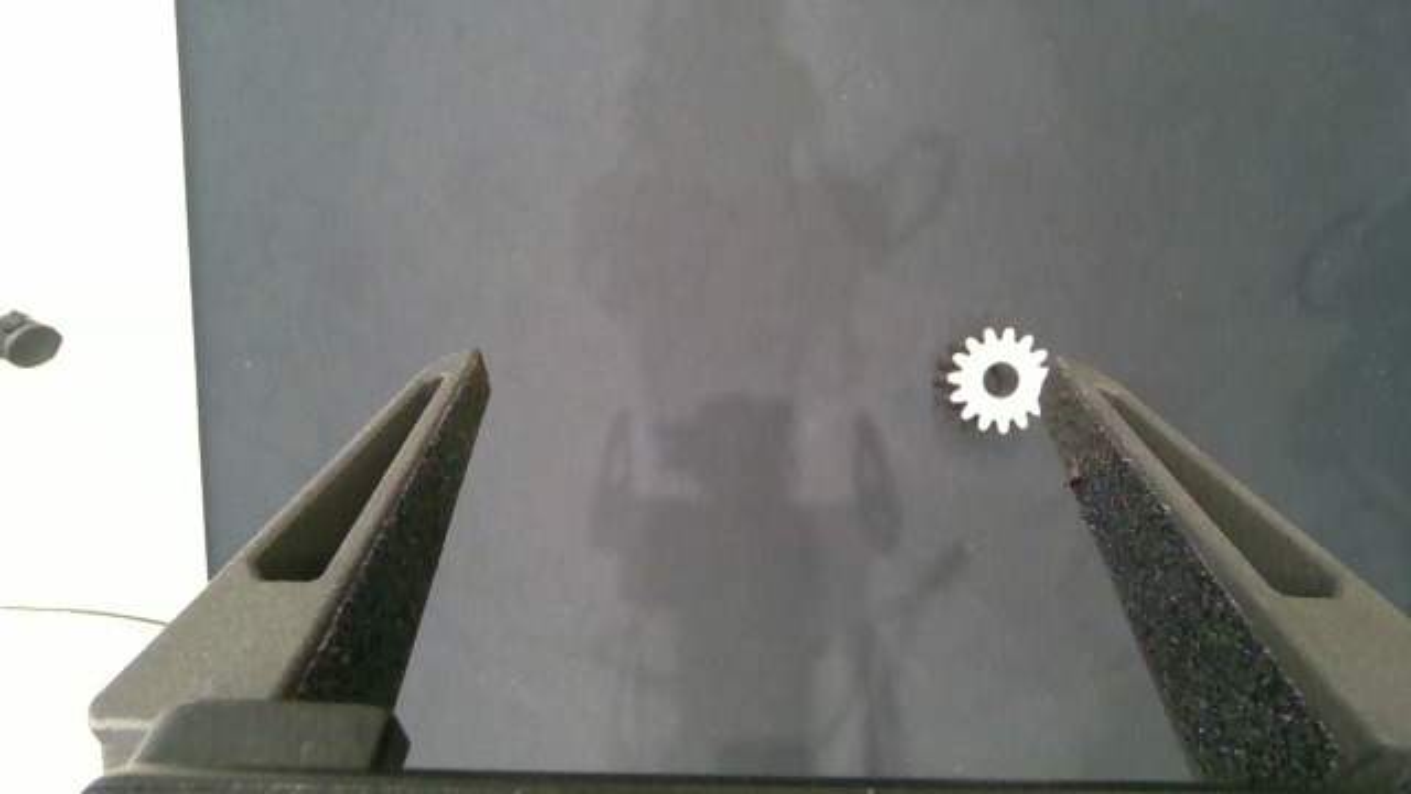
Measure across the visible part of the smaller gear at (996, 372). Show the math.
Real size ≈ 3.9 cm
Endpoints: (996, 334), (996, 428)
Size in the image = 428 − 334 = 94 px
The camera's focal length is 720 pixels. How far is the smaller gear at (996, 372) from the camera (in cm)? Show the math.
Depth = focal length × real size ÷ size in the image = 720 × 3.9 ÷ 94 = 29.9 cm
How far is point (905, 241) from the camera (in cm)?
31.5
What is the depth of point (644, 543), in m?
0.323
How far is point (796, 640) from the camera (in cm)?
32.0
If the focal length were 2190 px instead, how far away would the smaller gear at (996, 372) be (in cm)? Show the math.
Depth = focal length × real size ÷ size in the image = 2190 × 3.9 ÷ 94 = 90.9 cm
